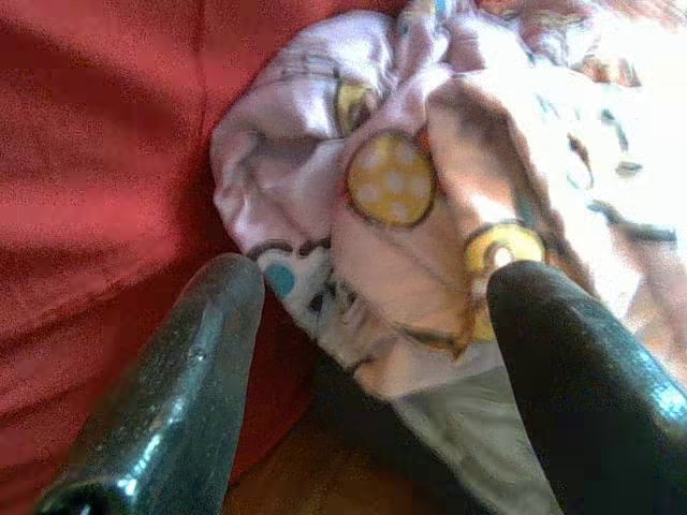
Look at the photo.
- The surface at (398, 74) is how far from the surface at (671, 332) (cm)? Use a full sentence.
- A string stretched from the surface at (671, 332) to the surface at (398, 74) would measure 28.4 cm.
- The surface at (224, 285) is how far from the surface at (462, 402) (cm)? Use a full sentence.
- A string stretched from the surface at (462, 402) to the surface at (224, 285) would measure 33.5 cm.
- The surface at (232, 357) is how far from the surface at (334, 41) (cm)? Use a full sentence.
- A string stretched from the surface at (334, 41) to the surface at (232, 357) would measure 34.4 cm.
